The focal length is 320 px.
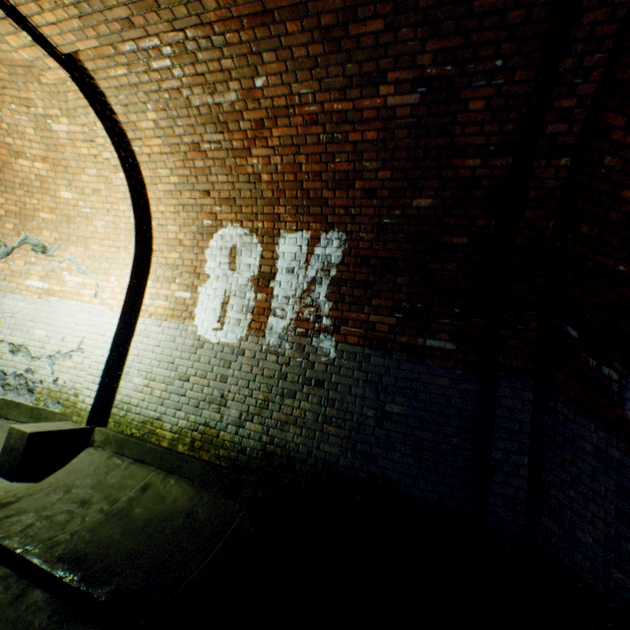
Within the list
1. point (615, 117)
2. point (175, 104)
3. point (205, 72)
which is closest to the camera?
point (615, 117)

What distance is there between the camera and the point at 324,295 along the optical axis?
3799 mm

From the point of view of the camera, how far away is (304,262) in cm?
391

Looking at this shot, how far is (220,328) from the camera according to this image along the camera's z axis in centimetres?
416

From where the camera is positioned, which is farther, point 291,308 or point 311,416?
point 291,308

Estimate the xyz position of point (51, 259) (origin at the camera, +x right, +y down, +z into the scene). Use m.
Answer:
(-4.26, -0.90, 5.10)

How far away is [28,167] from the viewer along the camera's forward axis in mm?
4789

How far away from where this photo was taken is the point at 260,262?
13.5 ft

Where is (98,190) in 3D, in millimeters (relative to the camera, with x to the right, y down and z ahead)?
(-3264, -1881, 4758)

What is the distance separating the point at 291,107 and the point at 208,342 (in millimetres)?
2916

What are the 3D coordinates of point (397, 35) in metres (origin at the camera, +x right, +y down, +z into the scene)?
(0.68, -2.31, 2.60)

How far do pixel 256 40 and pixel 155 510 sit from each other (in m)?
4.68

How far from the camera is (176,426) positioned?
4.02m

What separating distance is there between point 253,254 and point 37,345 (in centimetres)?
378

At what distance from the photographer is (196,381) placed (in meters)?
4.09

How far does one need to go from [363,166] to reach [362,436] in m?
2.88

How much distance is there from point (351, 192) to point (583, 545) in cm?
389

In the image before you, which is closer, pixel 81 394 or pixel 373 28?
pixel 373 28

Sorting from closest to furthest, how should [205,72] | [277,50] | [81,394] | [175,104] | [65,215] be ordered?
[277,50], [205,72], [175,104], [81,394], [65,215]

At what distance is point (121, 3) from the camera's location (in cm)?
276

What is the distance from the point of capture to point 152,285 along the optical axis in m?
4.65

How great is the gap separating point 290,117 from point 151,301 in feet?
10.3

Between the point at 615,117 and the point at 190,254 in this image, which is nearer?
the point at 615,117
